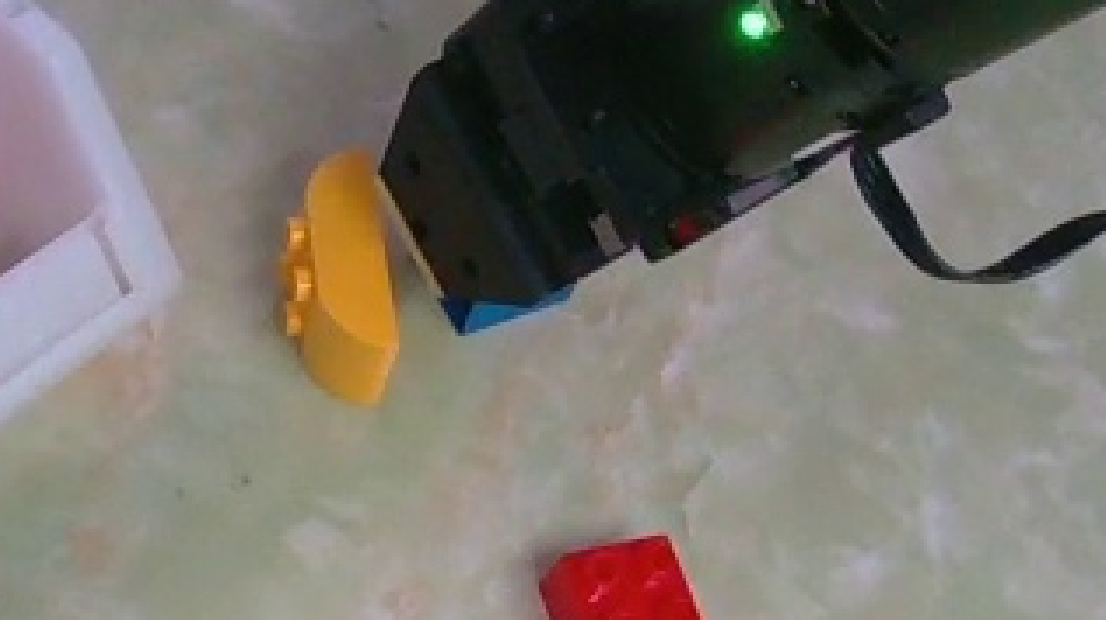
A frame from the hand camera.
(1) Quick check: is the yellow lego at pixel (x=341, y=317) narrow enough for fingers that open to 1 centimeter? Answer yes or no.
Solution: no
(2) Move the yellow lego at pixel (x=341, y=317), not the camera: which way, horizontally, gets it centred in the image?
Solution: right
